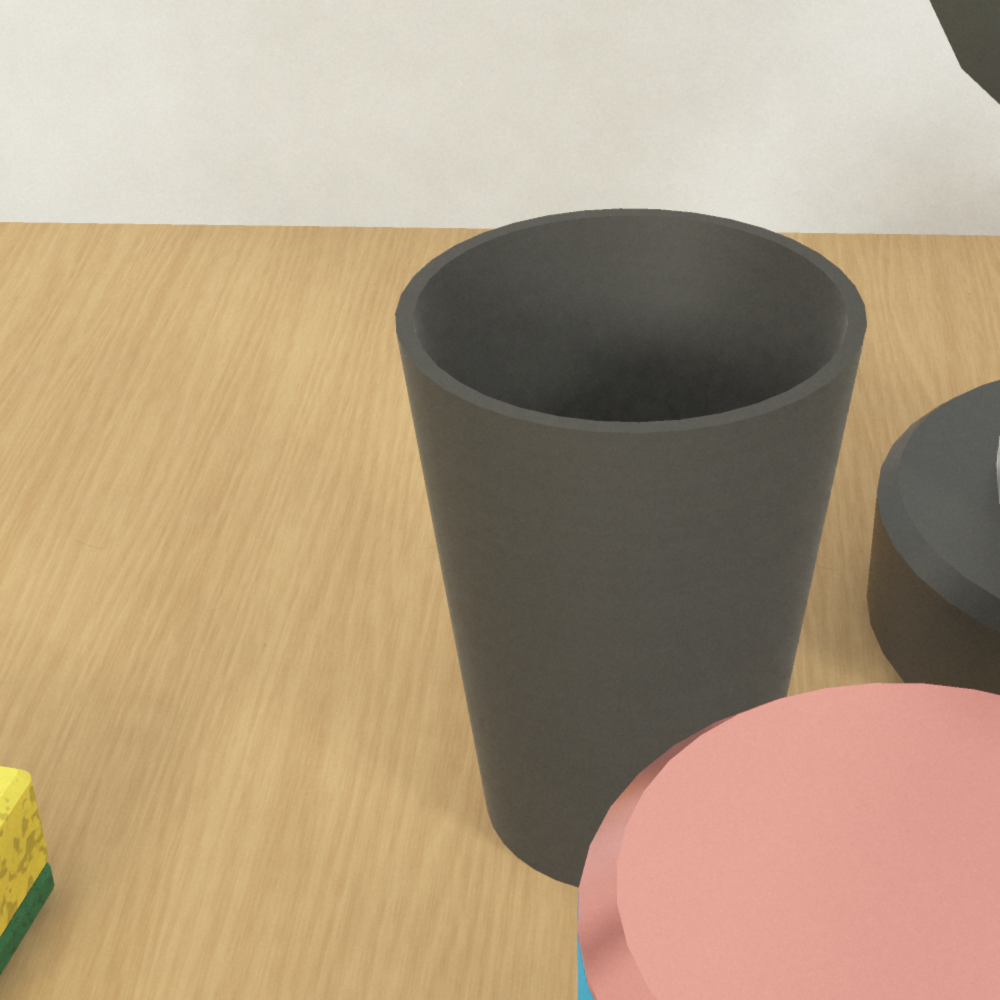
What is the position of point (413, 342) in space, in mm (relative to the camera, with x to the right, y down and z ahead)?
(-14, -25, 304)

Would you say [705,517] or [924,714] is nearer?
[924,714]

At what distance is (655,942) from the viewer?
0.19 metres

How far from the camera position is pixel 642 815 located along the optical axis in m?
0.21

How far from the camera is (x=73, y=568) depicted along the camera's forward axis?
437mm

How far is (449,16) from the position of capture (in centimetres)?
54.2

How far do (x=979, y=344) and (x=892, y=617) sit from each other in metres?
0.15

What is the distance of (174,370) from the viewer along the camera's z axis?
0.51 m

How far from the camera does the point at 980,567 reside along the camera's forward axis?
369 millimetres

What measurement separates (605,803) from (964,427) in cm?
13.2

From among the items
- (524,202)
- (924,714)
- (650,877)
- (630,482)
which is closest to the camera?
(650,877)

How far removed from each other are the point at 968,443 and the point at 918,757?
8.03 inches

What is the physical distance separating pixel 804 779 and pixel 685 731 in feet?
0.37

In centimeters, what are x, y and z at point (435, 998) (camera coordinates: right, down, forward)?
(-1.1, 8.5, 32.9)

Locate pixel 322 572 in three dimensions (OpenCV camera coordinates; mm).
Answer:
(-40, 16, 433)

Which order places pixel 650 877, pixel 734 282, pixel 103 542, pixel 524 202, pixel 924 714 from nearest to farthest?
pixel 650 877
pixel 924 714
pixel 734 282
pixel 103 542
pixel 524 202

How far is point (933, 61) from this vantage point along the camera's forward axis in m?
0.54

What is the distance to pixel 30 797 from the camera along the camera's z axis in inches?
13.29

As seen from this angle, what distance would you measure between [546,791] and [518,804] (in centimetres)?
1.1

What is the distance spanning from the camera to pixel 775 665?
1.070ft

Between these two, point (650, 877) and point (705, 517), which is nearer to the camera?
point (650, 877)

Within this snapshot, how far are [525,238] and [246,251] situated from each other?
24.6cm
